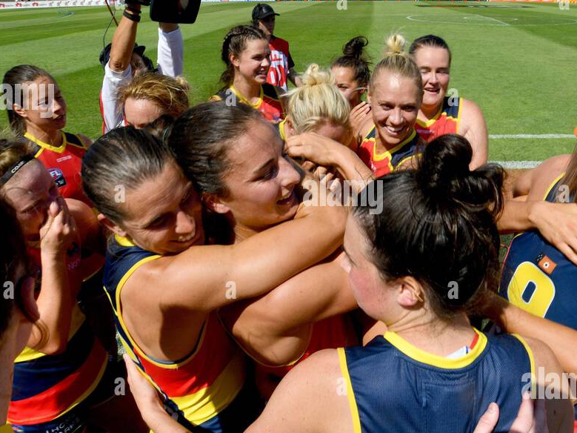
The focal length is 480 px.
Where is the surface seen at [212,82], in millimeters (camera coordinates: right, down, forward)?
(-1945, -3502, 12917)

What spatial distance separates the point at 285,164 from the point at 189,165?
398 millimetres

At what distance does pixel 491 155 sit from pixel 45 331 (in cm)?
668

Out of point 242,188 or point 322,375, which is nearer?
point 322,375

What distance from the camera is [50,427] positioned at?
106 inches

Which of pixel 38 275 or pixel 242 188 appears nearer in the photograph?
pixel 242 188

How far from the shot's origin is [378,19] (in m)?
26.0

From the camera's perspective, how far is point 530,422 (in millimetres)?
1185

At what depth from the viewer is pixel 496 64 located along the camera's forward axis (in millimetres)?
14117

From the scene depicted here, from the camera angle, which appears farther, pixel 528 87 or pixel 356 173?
pixel 528 87

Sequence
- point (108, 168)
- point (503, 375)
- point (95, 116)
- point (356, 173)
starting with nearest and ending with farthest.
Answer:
point (503, 375) → point (108, 168) → point (356, 173) → point (95, 116)

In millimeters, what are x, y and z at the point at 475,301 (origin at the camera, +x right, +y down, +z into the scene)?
(562, 254, 1359)

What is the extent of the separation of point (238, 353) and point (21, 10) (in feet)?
157

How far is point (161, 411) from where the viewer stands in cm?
196

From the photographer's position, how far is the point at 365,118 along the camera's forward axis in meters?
4.46

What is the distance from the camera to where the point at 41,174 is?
102 inches

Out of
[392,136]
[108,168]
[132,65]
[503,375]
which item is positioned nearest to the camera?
[503,375]

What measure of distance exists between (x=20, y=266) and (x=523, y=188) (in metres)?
2.65

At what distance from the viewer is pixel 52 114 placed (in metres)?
4.03

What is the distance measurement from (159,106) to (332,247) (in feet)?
7.33

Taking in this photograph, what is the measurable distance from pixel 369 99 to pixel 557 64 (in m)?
13.1

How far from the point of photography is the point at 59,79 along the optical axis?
43.9 feet

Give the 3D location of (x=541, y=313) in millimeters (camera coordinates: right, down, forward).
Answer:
(1099, 424, 1942)
